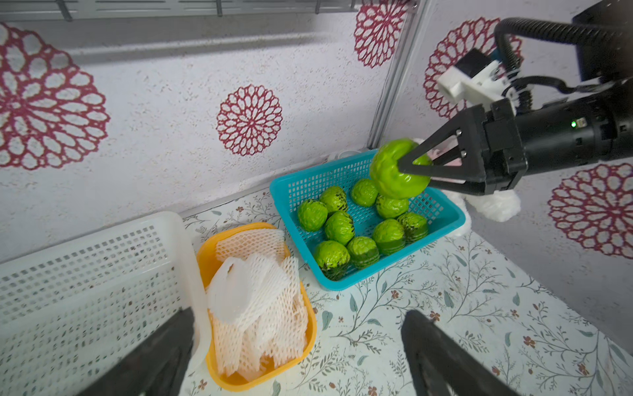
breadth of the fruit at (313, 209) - 6.8 cm
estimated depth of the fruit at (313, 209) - 49.4 cm
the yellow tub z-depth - 29.2 cm
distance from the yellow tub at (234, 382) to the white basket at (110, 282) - 30.5 cm
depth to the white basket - 41.5 cm
